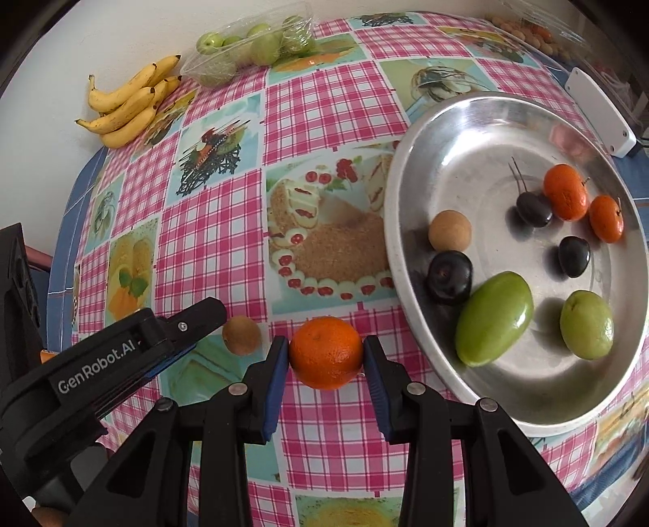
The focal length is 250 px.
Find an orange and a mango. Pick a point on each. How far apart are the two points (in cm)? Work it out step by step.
Orange: at (326, 351), depth ≈ 10.8 cm
Mango: at (494, 319), depth ≈ 9.8 cm
Offset in the image plane ≈ 8.2 cm
Depth offset = 10.8 − 9.8 = 1.0 cm
Straight-line distance = √(offset in the image plane² + depth offset²) = √(8.2² + 1.0²) = 8.3 cm
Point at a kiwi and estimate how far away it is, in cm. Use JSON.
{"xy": [241, 335], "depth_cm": 14.4}
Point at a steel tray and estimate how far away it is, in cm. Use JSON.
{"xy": [458, 133], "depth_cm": 13.7}
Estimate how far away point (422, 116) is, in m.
0.126
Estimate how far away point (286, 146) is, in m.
0.190
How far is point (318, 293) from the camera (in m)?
0.158
